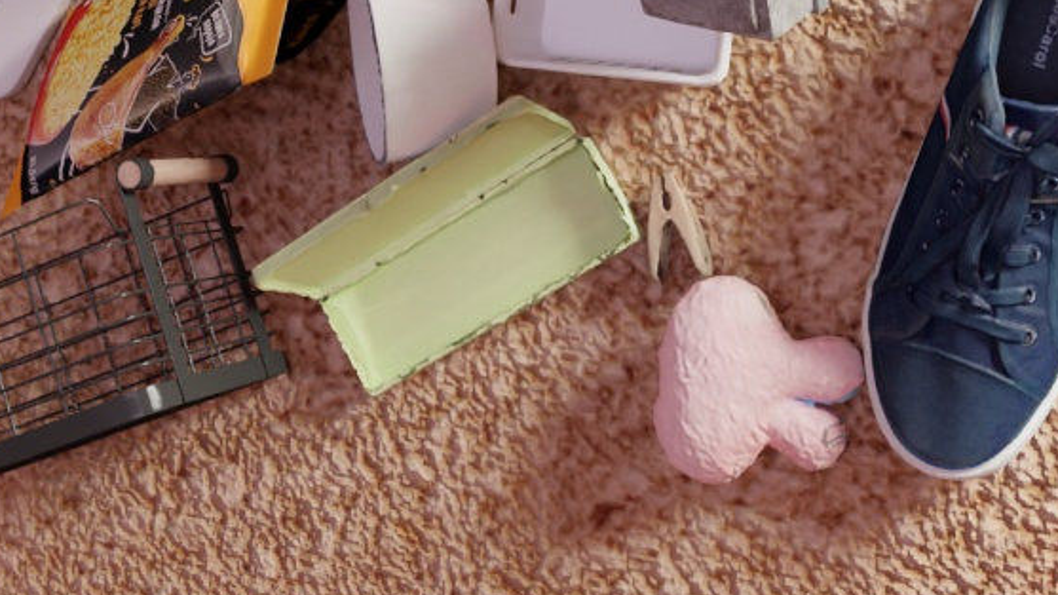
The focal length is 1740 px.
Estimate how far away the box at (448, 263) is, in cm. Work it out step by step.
Edge pixels: (331, 325), (601, 154)
Physical size ~ 17.6 cm
Size in the image = sqrt((601 - 331)**2 + (325 - 154)**2) = 320 px
Distance from the camera = focal length * physical size / size in the image = 1740 * 17.6 / 320 = 95.7 cm
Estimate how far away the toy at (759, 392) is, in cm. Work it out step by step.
Edge pixels: (659, 378), (864, 378)
Physical size ~ 10.6 cm
Size in the image = 864 - 659 = 205 px
Distance from the camera = focal length * physical size / size in the image = 1740 * 10.6 / 205 = 90.0 cm
